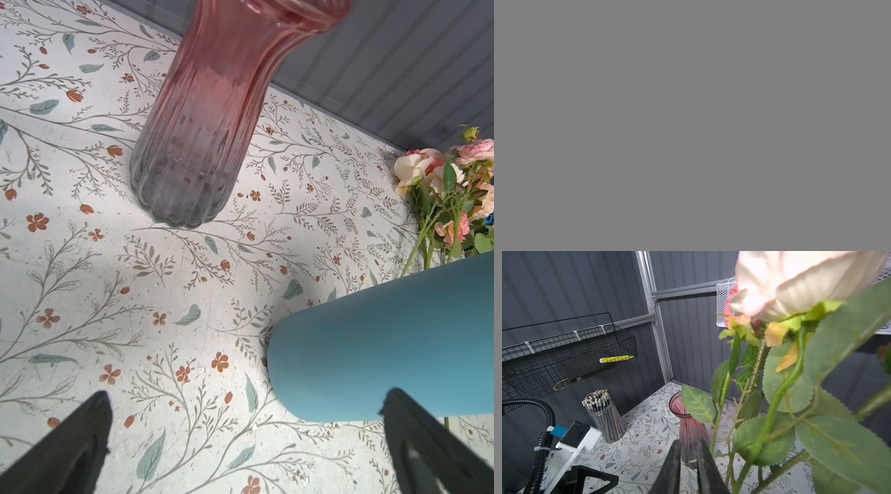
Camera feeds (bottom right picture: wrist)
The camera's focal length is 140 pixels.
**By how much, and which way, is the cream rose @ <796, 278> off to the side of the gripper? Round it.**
right by 5 centimetres

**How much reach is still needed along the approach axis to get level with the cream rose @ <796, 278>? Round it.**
around 2 centimetres

